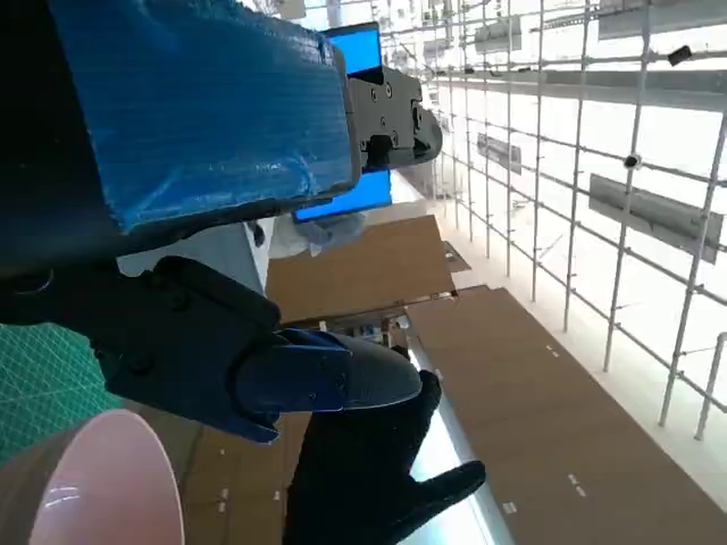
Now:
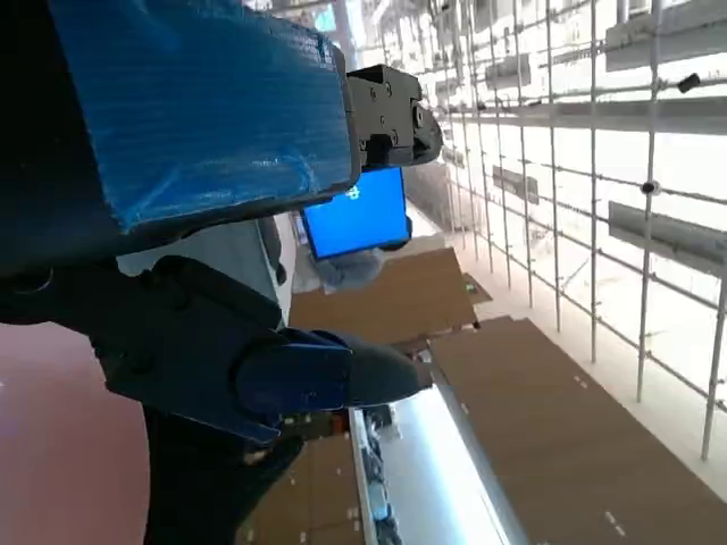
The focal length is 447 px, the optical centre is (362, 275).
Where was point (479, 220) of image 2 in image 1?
[461, 188]
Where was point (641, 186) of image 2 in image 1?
[623, 160]
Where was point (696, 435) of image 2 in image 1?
[656, 403]
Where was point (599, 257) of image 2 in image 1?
[577, 229]
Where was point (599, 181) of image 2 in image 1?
[582, 152]
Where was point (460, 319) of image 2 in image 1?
[438, 288]
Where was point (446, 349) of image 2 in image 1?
[424, 317]
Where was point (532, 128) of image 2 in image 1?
[519, 96]
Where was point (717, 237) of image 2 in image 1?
[693, 214]
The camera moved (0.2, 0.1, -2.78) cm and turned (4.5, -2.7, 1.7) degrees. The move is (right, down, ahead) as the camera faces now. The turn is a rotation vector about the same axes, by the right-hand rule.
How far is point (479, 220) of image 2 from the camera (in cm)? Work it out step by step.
Same point in image 1: (461, 188)
Lens distortion: small
Corrected for the turn = (461, 188) rotated by (-4.5, 2.7, -1.7) degrees = (480, 220)
Disparity in x = 480 - 479 = 1 px, too small to triangulate
Depth by eye ≈ 510.1 cm
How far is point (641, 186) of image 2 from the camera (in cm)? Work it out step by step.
Same point in image 1: (623, 160)
Lens distortion: small
Corrected for the turn = (623, 160) rotated by (-4.5, 2.7, -1.7) degrees = (644, 186)
Disparity in x = 644 - 641 = 3 px, too small to triangulate
Depth by eye ≈ 290.6 cm
